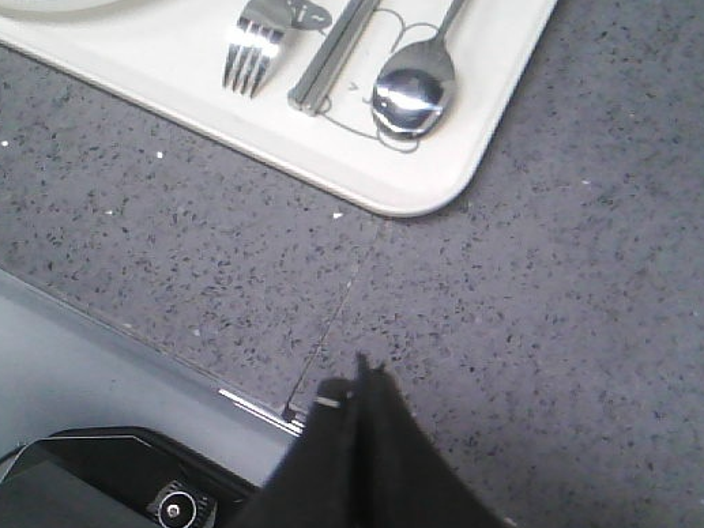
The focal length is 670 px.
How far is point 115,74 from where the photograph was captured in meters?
0.32

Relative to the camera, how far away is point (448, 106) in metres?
0.32

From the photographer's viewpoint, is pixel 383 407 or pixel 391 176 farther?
pixel 391 176

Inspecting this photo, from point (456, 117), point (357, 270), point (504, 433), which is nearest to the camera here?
point (504, 433)

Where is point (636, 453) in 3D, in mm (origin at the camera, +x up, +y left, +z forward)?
(-74, -111, 266)

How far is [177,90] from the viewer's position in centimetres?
32.1

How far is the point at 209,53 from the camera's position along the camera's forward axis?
328 millimetres

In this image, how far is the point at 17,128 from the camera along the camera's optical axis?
31.6 centimetres

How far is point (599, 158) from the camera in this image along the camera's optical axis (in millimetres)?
308

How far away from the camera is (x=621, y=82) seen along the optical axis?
0.32 metres

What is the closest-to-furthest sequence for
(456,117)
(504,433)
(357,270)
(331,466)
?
(331,466) < (504,433) < (357,270) < (456,117)

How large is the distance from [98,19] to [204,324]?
16.9cm

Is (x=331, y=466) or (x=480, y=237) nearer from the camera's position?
(x=331, y=466)

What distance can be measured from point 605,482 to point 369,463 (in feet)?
0.68

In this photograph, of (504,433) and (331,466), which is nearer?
(331,466)

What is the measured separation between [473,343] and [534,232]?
0.191ft

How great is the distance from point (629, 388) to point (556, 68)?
0.504 feet

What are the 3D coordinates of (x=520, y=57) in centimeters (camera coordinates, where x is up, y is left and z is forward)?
(9.9, -8.1, 31.9)

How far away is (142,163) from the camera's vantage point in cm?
31.0

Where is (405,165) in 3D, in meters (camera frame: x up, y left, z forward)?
(0.045, -0.024, 0.306)

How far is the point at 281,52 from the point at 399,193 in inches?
3.75

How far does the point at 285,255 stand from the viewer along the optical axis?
29.4 centimetres

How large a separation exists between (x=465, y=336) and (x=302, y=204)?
92 mm
